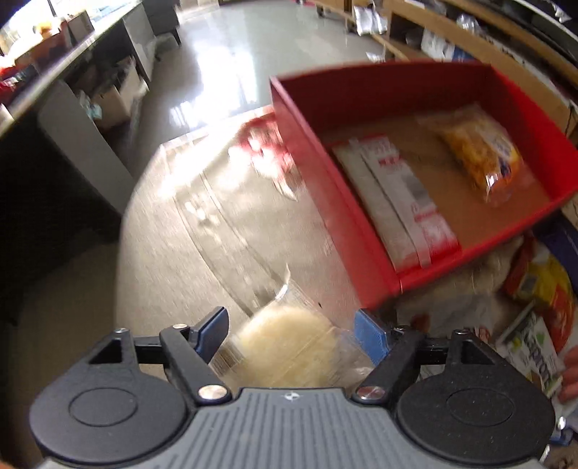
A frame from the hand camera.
Question: Camera distance of the white pack at (394, 202)?
Options: 37.2 centimetres | 18.8 centimetres
Answer: 18.8 centimetres

Question: So how far is the white pack at (394, 202) from the point at (69, 337)?
Options: 106.3 centimetres | 66.0 centimetres
Answer: 66.0 centimetres

Question: Say whether the point at (68, 256) sits closer to the lens than the yellow bag at (481, 159) does.
Options: No | Yes
Answer: No

Question: How far away does the point at (391, 66) sit from the point where this was shot?
Options: 18.9 centimetres | 12.2 centimetres | 29.4 centimetres
Answer: 18.9 centimetres

Question: Estimate the camera's range to the pale bun at (285, 352).
Options: 4.0 centimetres | 6.7 centimetres | 2.4 centimetres | 11.2 centimetres
Answer: 11.2 centimetres

Question: Tell me how far into the scene the point at (171, 390) sits, measured from the camera.
Options: 9.7 centimetres | 16.5 centimetres | 28.2 centimetres | 5.7 centimetres
Answer: 5.7 centimetres

Question: How far is the point at (512, 194) from me, looking through this camera?
Options: 12.5 centimetres | 8.0 centimetres | 19.6 centimetres
Answer: 19.6 centimetres

Question: So which is further, the point at (95, 279) or the point at (447, 148)?
Options: the point at (95, 279) | the point at (447, 148)
Answer: the point at (95, 279)

